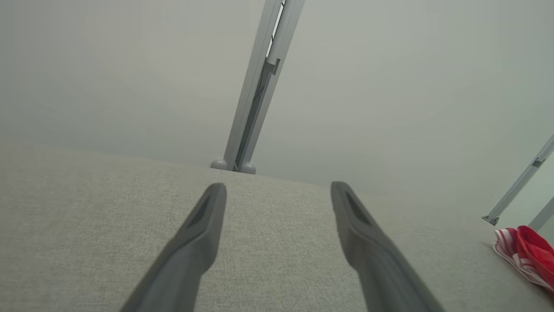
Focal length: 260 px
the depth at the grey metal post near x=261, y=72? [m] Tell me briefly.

About 0.584 m from the camera.

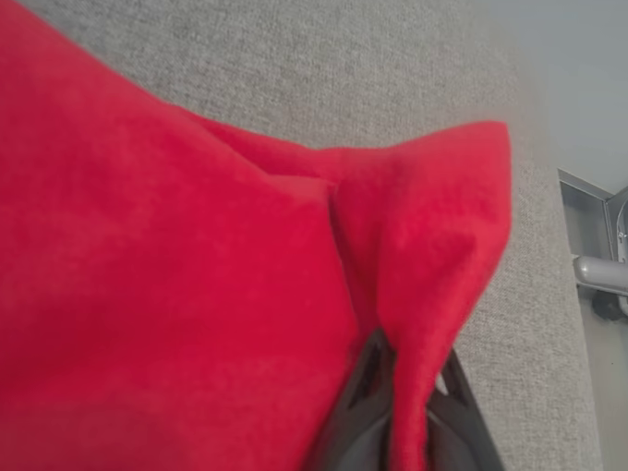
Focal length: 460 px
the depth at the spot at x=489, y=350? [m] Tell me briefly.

About 0.132 m from the camera.

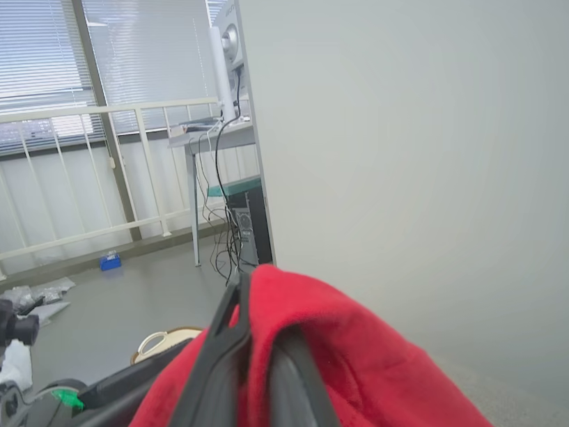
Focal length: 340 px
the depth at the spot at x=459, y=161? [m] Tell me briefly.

About 0.647 m from the camera.

